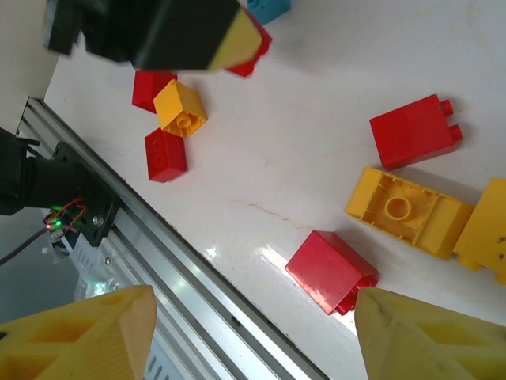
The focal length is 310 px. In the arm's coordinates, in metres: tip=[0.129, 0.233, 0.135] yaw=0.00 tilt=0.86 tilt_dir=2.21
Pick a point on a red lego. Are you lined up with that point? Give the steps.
Red lego: pixel (413, 134)
Where the gripper would land if lowered vertically: (352, 279)
Gap right in the image ~ 0.034 m
Gap up in the image ~ 0.080 m
Image right, in the arm's axes = (cos(yaw), sin(yaw)) = (cos(0.00), sin(0.00)) = (1.000, 0.000)
Image up, in the arm's axes = (-sin(yaw), cos(yaw)) = (0.000, 1.000)
Move = gap right * image right + gap up * image up = 0.034 * (1.000, 0.000) + 0.080 * (0.000, 1.000) = (0.034, 0.080) m
New position = tip + move = (0.129, 0.233) + (0.034, 0.080) = (0.163, 0.313) m
Distance to move = sqrt(0.034**2 + 0.080**2) = 0.087 m
Lined up (within 0.02 m)? 0.087 >= 0.02, so no
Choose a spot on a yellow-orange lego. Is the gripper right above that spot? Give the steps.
Yellow-orange lego: pixel (419, 215)
Where the gripper would land if lowered vertically: (352, 279)
Gap right in the image ~ 0.033 m
Gap up in the image ~ 0.034 m
Image right, in the arm's axes = (cos(yaw), sin(yaw)) = (cos(0.00), sin(0.00)) = (1.000, 0.000)
Image up, in the arm's axes = (-sin(yaw), cos(yaw)) = (0.000, 1.000)
Move = gap right * image right + gap up * image up = 0.033 * (1.000, 0.000) + 0.034 * (0.000, 1.000) = (0.033, 0.034) m
New position = tip + move = (0.129, 0.233) + (0.033, 0.034) = (0.162, 0.267) m
Distance to move = sqrt(0.033**2 + 0.034**2) = 0.047 m
Lined up (within 0.02 m)? 0.047 >= 0.02, so no
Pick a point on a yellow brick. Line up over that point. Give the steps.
Yellow brick: pixel (480, 247)
Where the gripper would land if lowered vertically: (352, 279)
Gap right in the image ~ 0.058 m
Gap up in the image ~ 0.017 m
Image right, in the arm's axes = (cos(yaw), sin(yaw)) = (cos(0.00), sin(0.00)) = (1.000, 0.000)
Image up, in the arm's axes = (-sin(yaw), cos(yaw)) = (0.000, 1.000)
Move = gap right * image right + gap up * image up = 0.058 * (1.000, 0.000) + 0.017 * (0.000, 1.000) = (0.058, 0.017) m
New position = tip + move = (0.129, 0.233) + (0.058, 0.017) = (0.187, 0.250) m
Distance to move = sqrt(0.058**2 + 0.017**2) = 0.060 m
Lined up already (within 0.02 m)? 0.060 >= 0.02, so no
